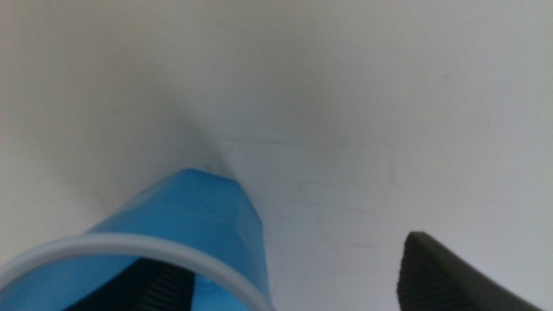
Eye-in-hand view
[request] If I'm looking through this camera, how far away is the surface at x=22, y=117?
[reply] Estimated at 134 millimeters.
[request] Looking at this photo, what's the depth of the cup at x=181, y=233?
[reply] That's 110 millimeters.
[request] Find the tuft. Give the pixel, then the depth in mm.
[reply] This photo doesn't show any tuft.
